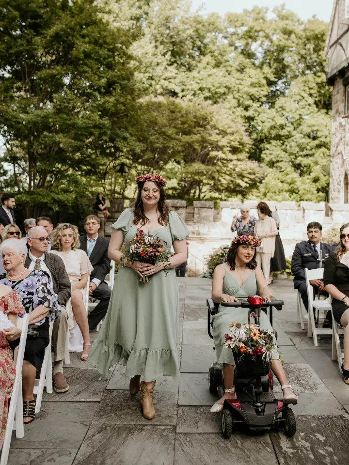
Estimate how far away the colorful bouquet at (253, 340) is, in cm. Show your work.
Edges: (223, 345), (276, 345)
Physical size ≈ 38.2 cm
Apparent size = 276 − 223 = 53 px
Focal length ≈ 440 px
Depth = focal length × physical size ÷ apparent size = 440 × 38.2 ÷ 53 = 317.1 cm
